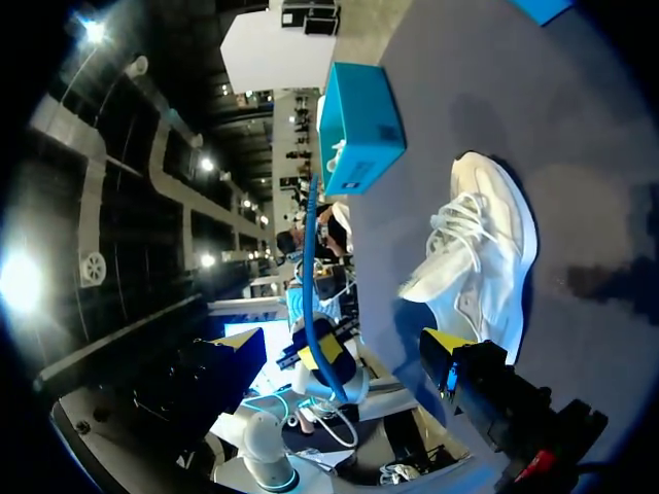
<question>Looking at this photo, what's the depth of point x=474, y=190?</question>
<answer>roughly 0.20 m</answer>
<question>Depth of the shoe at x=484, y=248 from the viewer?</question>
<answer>roughly 0.18 m</answer>
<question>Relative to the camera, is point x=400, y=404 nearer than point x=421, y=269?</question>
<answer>no</answer>
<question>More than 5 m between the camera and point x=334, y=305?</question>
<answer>no</answer>
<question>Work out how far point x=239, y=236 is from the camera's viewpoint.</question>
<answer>roughly 7.10 m</answer>
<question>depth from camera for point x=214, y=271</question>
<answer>roughly 6.39 m</answer>
